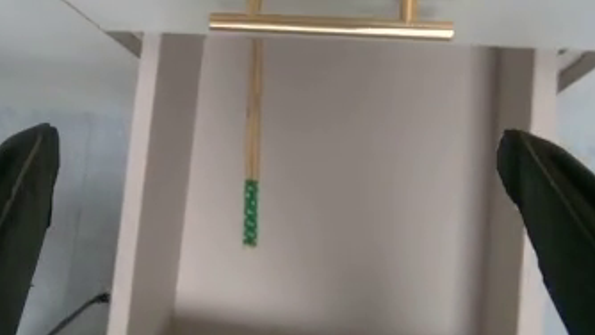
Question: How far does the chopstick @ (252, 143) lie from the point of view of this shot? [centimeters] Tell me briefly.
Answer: The distance from the camera to the chopstick @ (252, 143) is 64.4 centimeters.

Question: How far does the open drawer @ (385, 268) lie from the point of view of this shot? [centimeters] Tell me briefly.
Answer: The distance from the camera to the open drawer @ (385, 268) is 62.7 centimeters.

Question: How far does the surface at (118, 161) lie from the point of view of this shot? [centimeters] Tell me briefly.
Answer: The distance from the camera to the surface at (118, 161) is 108.9 centimeters.

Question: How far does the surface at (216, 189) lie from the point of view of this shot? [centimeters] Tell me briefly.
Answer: The distance from the camera to the surface at (216, 189) is 64.2 centimeters.

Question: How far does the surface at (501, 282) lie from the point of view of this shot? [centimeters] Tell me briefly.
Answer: The distance from the camera to the surface at (501, 282) is 55.4 centimeters.

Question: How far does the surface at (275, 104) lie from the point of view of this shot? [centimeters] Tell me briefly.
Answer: The distance from the camera to the surface at (275, 104) is 64.9 centimeters.

